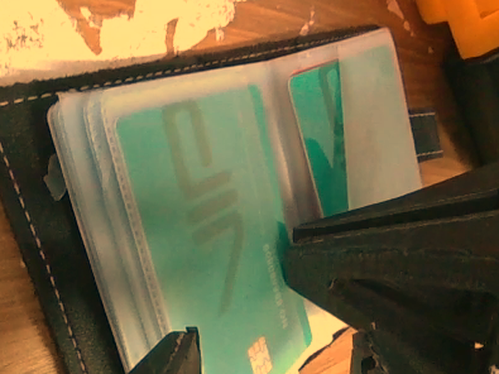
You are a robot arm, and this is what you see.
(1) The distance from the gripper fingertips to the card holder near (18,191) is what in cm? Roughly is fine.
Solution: 6 cm.
